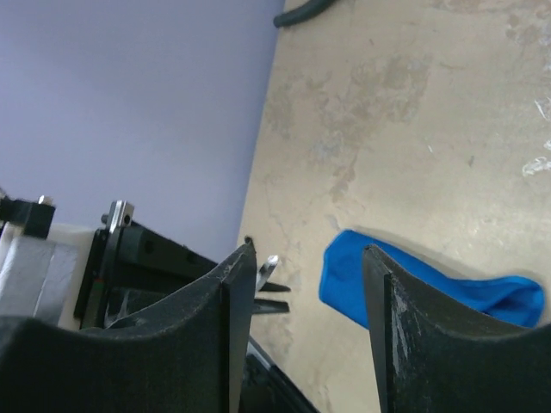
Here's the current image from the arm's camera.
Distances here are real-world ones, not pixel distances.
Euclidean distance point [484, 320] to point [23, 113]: 28.3 inches
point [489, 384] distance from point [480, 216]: 13.4 inches
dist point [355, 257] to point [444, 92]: 8.3 inches
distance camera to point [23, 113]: 24.4 inches
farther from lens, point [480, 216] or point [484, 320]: Point [480, 216]
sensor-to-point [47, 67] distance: 24.6 inches
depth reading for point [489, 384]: 1.8 inches
